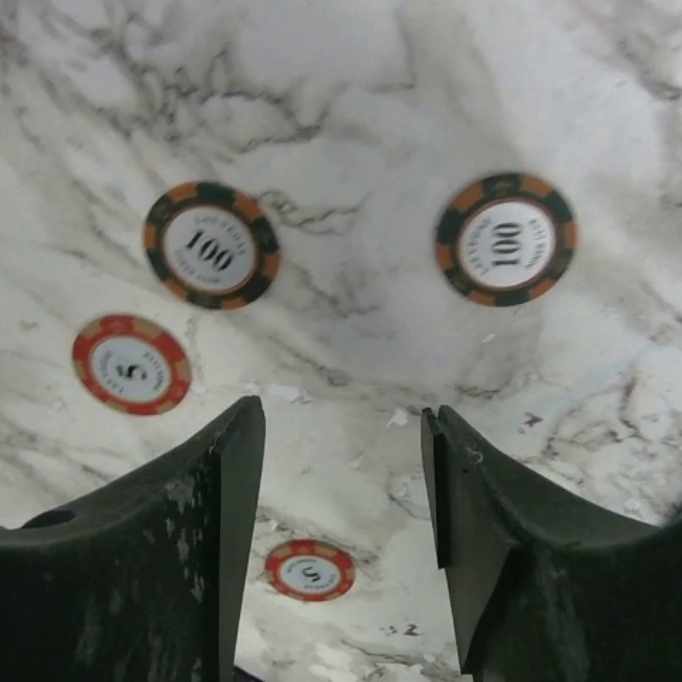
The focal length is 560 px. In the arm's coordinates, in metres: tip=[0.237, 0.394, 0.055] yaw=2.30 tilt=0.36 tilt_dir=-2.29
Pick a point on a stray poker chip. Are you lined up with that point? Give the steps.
Stray poker chip: at (506, 235)
Going straight down, the gripper lands at: (354, 346)
Offset right in the picture ≈ 0.045 m
Offset up in the picture ≈ 0.039 m
Picture right, in the arm's axes = (cos(yaw), sin(yaw)) = (cos(2.30), sin(2.30)) = (-0.666, 0.746)
Picture up, in the arm's axes = (-sin(yaw), cos(yaw)) = (-0.746, -0.666)
Move = offset right · picture right + offset up · picture up = 0.045 · (-0.666, 0.746) + 0.039 · (-0.746, -0.666) = (-0.059, 0.008) m
Target = tip + move = (0.237, 0.394) + (-0.059, 0.008) = (0.178, 0.402) m
Distance to move = √((-0.059)² + 0.008²) = 0.060 m
Lined up (within 0.02 m)? 0.060 ≥ 0.02, so no
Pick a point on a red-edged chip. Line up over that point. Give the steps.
Red-edged chip: at (130, 361)
Going straight down, the gripper lands at: (354, 346)
Offset right in the picture ≈ -0.076 m
Offset up in the picture ≈ -0.006 m
Picture right, in the arm's axes = (cos(yaw), sin(yaw)) = (cos(2.30), sin(2.30)) = (-0.666, 0.746)
Picture up, in the arm's axes = (-sin(yaw), cos(yaw)) = (-0.746, -0.666)
Move = offset right · picture right + offset up · picture up = -0.076 · (-0.666, 0.746) + (-0.006) · (-0.746, -0.666) = (0.055, -0.053) m
Target = tip + move = (0.237, 0.394) + (0.055, -0.053) = (0.292, 0.341) m
Distance to move = √(0.055² + (-0.053)²) = 0.076 m
Lined up already (within 0.02 m)? 0.076 ≥ 0.02, so no
